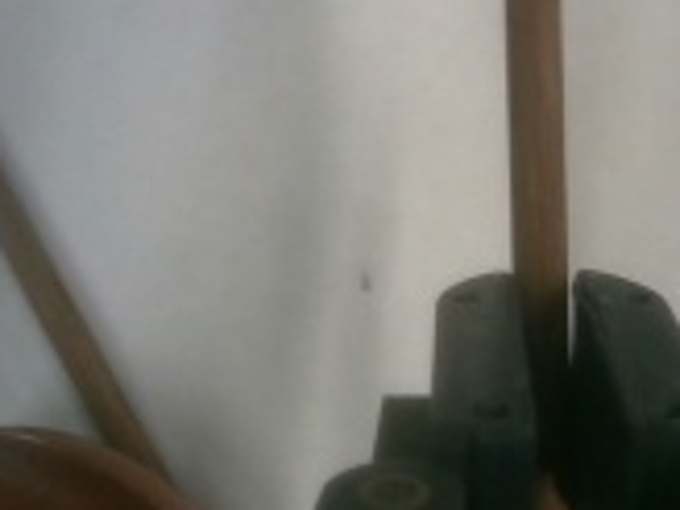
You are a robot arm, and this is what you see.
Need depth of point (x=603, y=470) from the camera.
roughly 7.6 centimeters
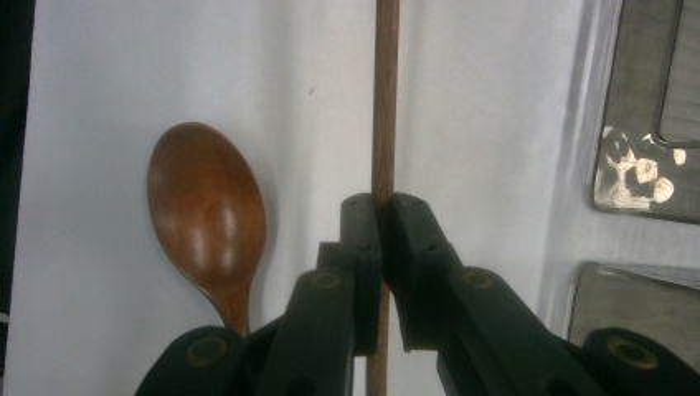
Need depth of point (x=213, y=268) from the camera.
roughly 13.8 centimeters
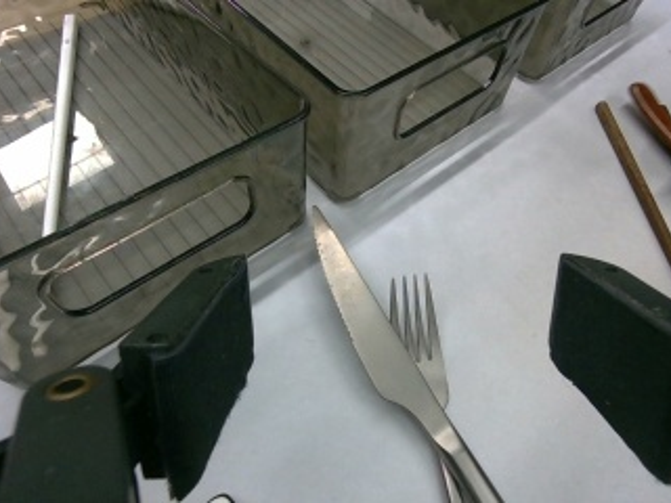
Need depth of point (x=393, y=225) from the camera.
roughly 25.0 centimeters
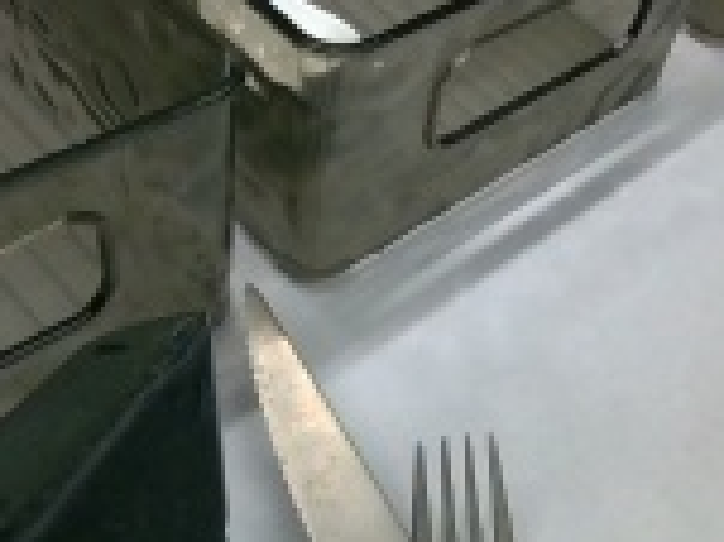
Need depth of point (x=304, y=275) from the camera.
roughly 26.8 centimeters
